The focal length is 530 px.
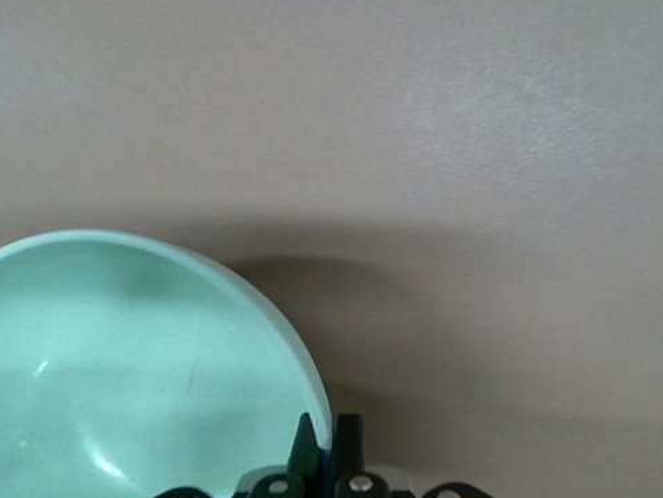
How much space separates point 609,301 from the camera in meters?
0.178

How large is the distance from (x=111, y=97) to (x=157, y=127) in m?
0.020

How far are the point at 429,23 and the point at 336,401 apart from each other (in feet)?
0.452

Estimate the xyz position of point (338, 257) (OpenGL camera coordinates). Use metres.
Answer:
(0.003, -0.003, -0.190)

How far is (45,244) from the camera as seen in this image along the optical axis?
0.492 feet

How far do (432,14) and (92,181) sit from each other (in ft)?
0.444

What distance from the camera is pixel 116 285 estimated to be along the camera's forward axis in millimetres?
177

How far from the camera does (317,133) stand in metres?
0.185

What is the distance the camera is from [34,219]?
20.6 centimetres

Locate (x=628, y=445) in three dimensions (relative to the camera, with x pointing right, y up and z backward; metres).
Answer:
(0.107, -0.071, -0.183)

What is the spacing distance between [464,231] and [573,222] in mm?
37

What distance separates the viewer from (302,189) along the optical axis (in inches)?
7.43

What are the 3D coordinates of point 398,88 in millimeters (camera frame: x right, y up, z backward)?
(23, 55, -179)

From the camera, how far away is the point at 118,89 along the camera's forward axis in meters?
0.194

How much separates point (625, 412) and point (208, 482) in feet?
0.500

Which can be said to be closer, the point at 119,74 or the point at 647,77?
the point at 647,77

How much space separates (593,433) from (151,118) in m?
0.196

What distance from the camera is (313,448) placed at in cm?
13.9

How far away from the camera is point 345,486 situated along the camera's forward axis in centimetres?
11.6
